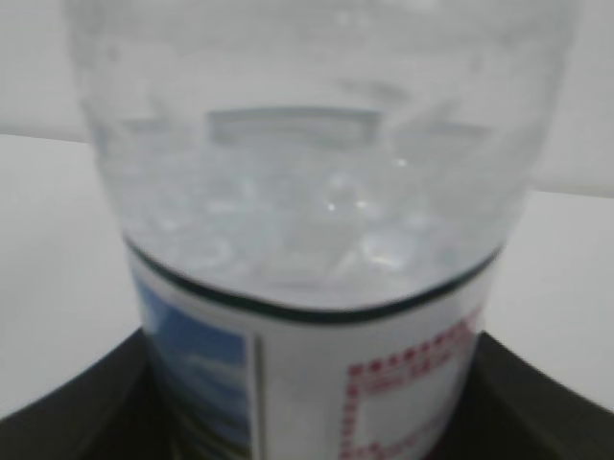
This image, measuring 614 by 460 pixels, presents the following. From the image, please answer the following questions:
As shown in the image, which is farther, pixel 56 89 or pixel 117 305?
pixel 56 89

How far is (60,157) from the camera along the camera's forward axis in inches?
21.93

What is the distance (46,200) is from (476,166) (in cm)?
41.2

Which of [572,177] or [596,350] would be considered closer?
[596,350]

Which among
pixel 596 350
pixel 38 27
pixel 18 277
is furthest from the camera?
pixel 38 27

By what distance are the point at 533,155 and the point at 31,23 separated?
0.51 meters

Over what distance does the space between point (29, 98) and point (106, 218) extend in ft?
0.75

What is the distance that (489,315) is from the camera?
314mm

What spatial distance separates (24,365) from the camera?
0.30 m

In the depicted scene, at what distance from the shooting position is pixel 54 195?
0.48m

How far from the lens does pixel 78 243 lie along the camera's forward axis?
1.348 ft

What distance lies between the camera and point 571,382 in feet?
0.88

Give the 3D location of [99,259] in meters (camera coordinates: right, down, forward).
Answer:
(-0.173, 0.038, 0.391)

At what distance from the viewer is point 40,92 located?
547 millimetres

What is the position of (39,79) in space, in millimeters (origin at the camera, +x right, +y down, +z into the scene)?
(-304, -151, 536)

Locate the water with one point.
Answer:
(307, 220)

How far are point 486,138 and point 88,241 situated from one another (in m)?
0.35

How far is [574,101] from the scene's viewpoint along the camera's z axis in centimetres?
38.8
